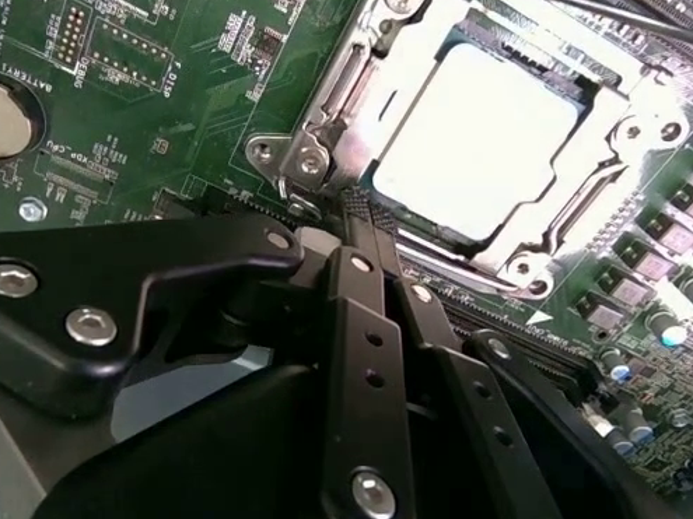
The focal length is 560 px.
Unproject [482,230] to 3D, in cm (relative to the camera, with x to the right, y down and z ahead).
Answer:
(3.8, -0.8, 15.7)

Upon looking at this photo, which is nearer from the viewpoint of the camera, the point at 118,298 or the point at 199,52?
the point at 118,298

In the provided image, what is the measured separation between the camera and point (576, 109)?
14.1cm

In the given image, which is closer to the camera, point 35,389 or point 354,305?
point 35,389

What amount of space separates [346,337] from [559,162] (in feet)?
0.297

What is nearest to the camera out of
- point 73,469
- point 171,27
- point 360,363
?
point 73,469

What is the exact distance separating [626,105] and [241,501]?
0.435ft

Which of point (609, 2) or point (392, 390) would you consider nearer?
point (392, 390)

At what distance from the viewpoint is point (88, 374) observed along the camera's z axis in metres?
0.065

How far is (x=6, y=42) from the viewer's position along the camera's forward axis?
13.3 cm

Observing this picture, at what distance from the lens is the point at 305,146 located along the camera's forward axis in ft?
0.475

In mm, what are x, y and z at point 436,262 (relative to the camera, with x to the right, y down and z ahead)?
(26, 1, 167)

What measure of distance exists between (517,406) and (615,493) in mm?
22

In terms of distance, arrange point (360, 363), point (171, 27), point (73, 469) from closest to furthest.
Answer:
1. point (73, 469)
2. point (360, 363)
3. point (171, 27)

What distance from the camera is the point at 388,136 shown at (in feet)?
0.468

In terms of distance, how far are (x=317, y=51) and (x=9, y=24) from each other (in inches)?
3.00

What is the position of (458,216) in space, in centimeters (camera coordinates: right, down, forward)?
(3.0, -1.2, 15.5)

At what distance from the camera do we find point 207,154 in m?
0.150

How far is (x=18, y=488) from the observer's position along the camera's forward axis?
2.42 inches

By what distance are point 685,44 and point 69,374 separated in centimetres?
15.4

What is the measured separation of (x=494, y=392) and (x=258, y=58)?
9.7 centimetres

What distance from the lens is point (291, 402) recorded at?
0.265ft

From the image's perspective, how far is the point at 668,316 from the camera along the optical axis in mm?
181
